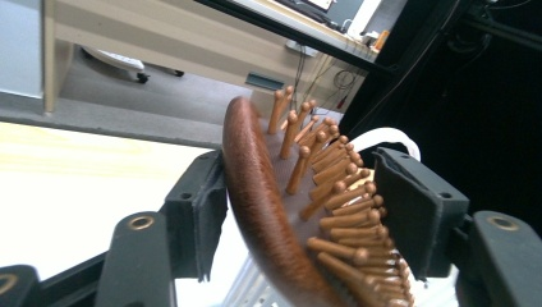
### What's the distance between the brush located at (256, 192) and the spot at (194, 33) in cm?
Estimated: 125.6 cm.

### The brush located at (256, 192) — depth in cm?
7.1 cm, roughly.

### From the spot at (175, 30), how far is the spot at (201, 117) in cm?
Roughly 57.4 cm.

### Give me the direct distance from the spot at (33, 204) to the spot at (251, 51). Measure in cm.
Roughly 122.0 cm.

### which is nearer, the spot at (194, 33) or the spot at (33, 204)
The spot at (33, 204) is nearer the lens.

### what depth is the spot at (251, 51) at
Measure in cm.
Maybe 130.5 cm.

### Find which of the spot at (201, 117) and the spot at (118, 212) lies farther from the camera.
I think the spot at (201, 117).

### Let me know the depth of the spot at (393, 228). Measure in cm.
That's 8.5 cm.

